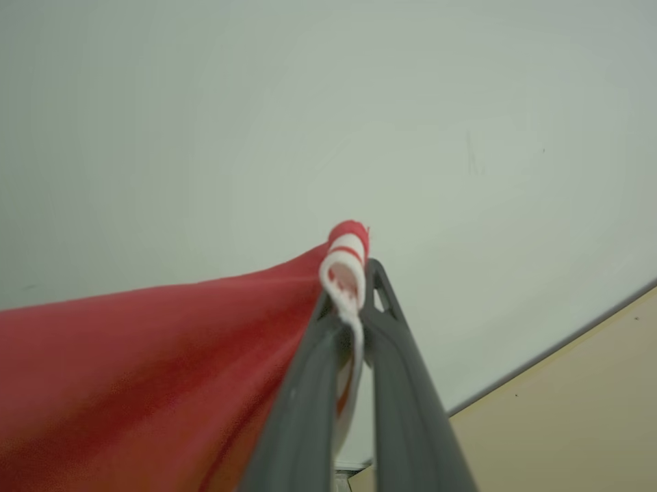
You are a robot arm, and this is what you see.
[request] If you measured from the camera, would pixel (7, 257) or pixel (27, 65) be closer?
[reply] pixel (27, 65)
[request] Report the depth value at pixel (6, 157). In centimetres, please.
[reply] 29.7 cm
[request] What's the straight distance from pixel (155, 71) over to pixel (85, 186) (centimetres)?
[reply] 14.0 cm
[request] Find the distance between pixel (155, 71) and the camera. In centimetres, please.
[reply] 29.4 cm
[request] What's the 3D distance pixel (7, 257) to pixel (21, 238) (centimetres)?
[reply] 3.1 cm
